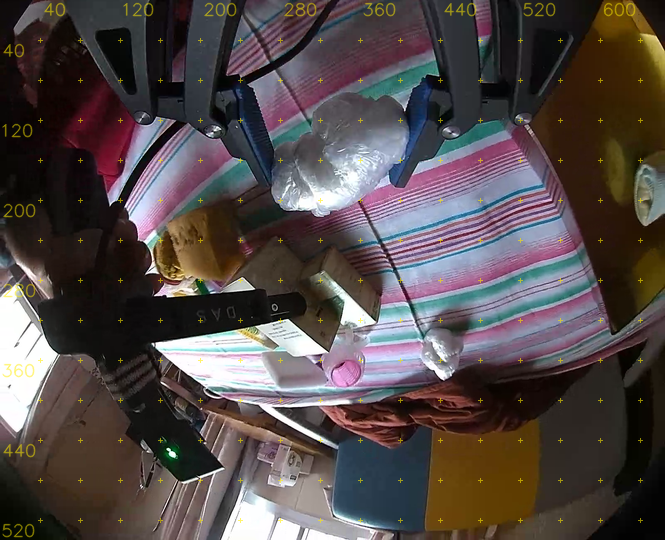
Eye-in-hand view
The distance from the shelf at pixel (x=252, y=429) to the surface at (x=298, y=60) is 1.234 metres.
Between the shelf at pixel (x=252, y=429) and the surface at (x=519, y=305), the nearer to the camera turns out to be the surface at (x=519, y=305).
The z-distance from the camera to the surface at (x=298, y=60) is 0.126 metres.
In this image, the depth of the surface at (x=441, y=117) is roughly 0.072 metres.
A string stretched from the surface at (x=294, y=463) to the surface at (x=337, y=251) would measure 1.293 metres.
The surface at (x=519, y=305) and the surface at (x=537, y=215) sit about 0.099 metres from each other.
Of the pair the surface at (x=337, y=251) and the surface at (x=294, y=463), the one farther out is the surface at (x=294, y=463).
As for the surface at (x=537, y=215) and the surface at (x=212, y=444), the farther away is the surface at (x=212, y=444).
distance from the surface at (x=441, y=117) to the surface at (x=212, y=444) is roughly 1.797 metres
